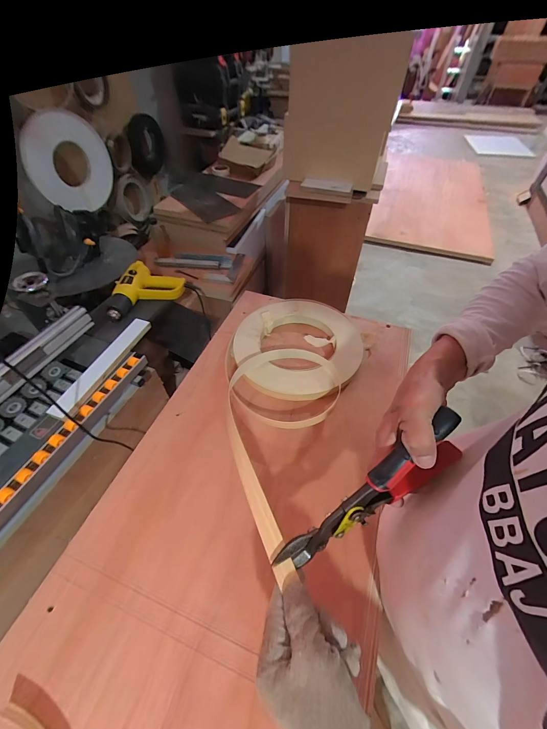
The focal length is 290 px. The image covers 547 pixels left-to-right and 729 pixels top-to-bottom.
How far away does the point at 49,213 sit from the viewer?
1.173 meters

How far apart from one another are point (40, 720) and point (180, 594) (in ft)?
0.511

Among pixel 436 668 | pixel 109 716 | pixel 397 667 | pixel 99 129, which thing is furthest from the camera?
pixel 99 129

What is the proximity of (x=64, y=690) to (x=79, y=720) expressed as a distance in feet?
0.102

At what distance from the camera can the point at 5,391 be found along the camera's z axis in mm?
665

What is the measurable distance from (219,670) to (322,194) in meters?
1.437

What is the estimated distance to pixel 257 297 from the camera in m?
0.728

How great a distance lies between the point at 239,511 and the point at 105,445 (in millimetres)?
625

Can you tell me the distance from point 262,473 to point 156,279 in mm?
837

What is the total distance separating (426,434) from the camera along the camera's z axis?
0.270 meters

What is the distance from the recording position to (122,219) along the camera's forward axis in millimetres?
1463

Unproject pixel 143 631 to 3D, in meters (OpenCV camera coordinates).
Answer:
(-0.150, 0.309, 0.337)

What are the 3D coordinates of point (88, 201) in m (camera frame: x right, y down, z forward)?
(-0.812, -0.716, 1.274)

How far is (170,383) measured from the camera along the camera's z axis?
4.265 feet

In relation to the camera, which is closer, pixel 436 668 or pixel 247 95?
pixel 436 668

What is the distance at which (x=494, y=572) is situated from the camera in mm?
210

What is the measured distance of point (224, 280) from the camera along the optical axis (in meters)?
1.287

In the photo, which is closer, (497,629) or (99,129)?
(497,629)

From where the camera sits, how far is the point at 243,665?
1.044 feet

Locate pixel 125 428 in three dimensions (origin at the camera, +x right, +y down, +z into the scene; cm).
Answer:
(-48.9, 21.2, 96.1)

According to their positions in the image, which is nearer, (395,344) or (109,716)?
(109,716)

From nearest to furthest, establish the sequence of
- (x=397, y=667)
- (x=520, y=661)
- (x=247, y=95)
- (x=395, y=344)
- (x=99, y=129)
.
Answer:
(x=520, y=661), (x=397, y=667), (x=395, y=344), (x=99, y=129), (x=247, y=95)

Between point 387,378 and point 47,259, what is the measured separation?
4.264 feet
